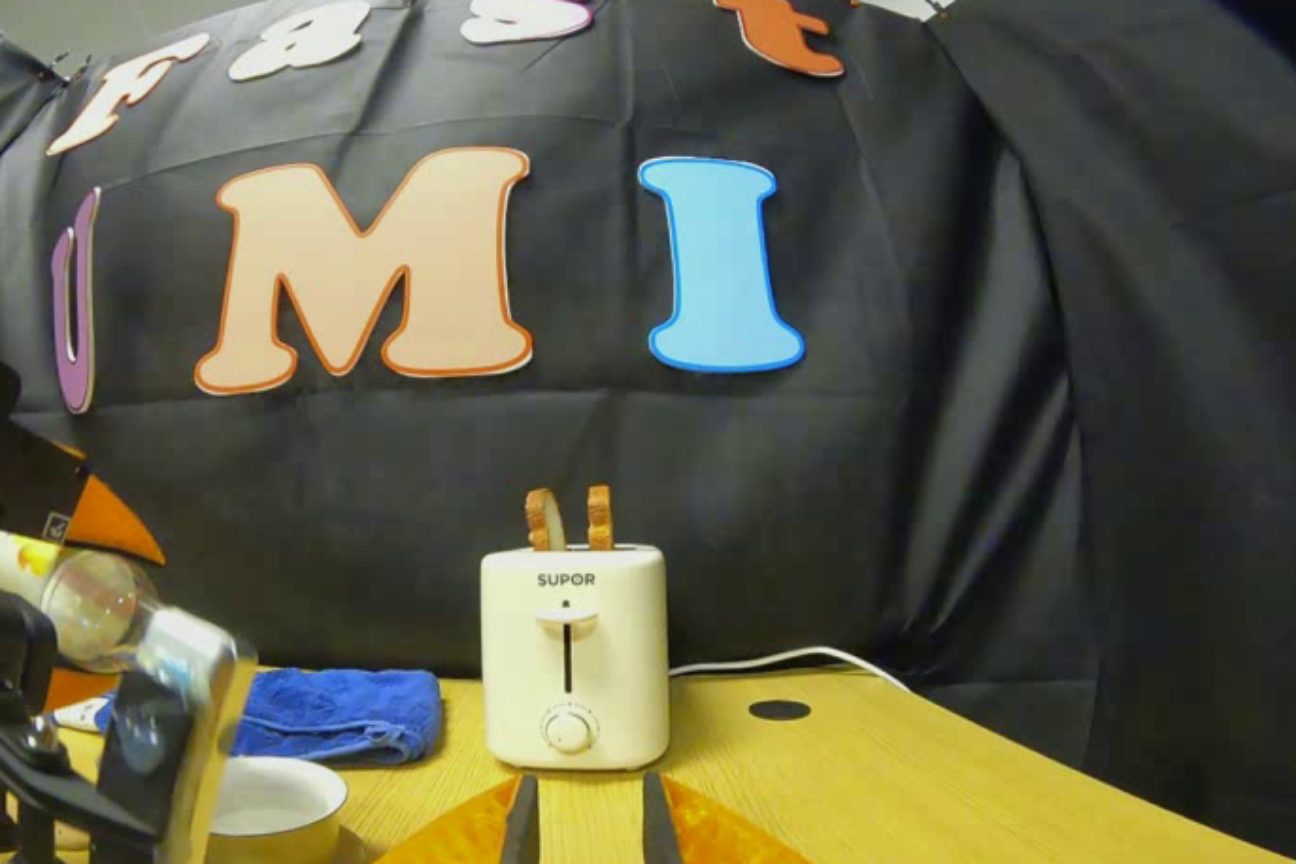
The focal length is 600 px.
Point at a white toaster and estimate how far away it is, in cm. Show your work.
Location: (574, 655)
Edge pixels: (481, 658), (666, 655)
Span in the image = √((666 - 481)² + (658 - 655)²) = 185 px
Physical span ≈ 12.7 cm
Depth = focal length · physical span / span in the image = 600 · 12.7 / 185 = 41.2 cm
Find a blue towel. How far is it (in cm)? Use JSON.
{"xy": [323, 717], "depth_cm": 41.7}
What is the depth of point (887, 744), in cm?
40.3
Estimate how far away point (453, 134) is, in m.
0.584
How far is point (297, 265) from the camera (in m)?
0.563
